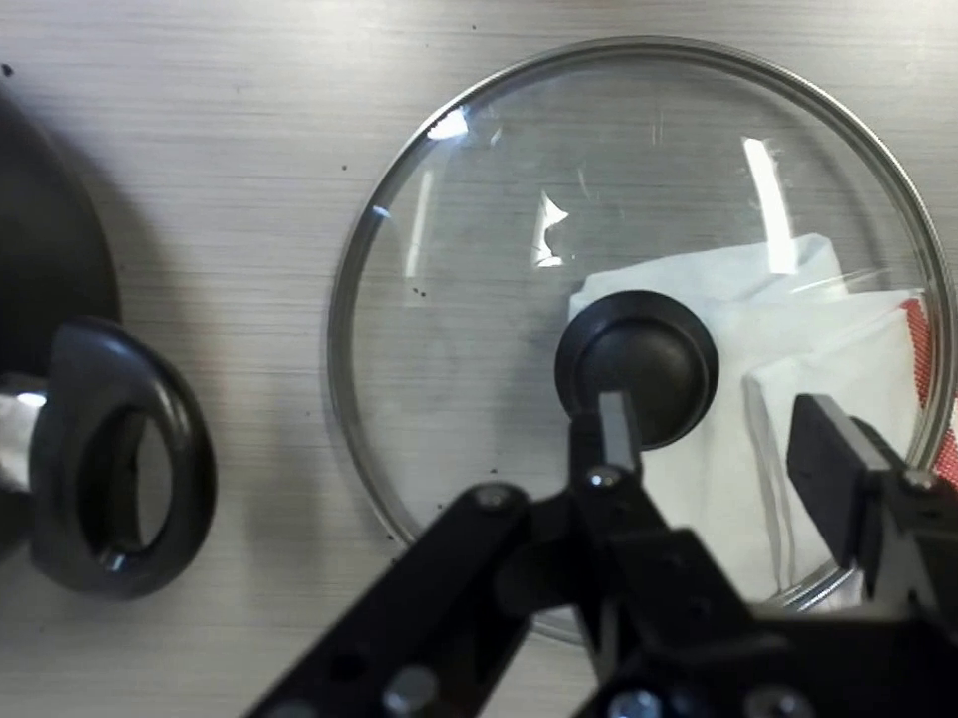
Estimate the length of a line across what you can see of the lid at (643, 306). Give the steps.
Actual size ≈ 25.1 cm
Opposite edges: (344, 257), (956, 358)
Apparent size = √((956 − 344)² + (358 − 257)²) = 620 px
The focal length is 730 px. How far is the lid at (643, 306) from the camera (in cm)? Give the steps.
Distance from the camera = focal length × actual size ÷ apparent size = 730 × 25.1 ÷ 620 = 29.6 cm
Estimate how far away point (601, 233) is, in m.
0.305
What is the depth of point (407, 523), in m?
0.323
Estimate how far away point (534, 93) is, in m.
0.295
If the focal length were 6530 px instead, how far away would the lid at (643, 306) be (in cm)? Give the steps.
Distance from the camera = focal length × actual size ÷ apparent size = 6530 × 25.1 ÷ 620 = 264.4 cm
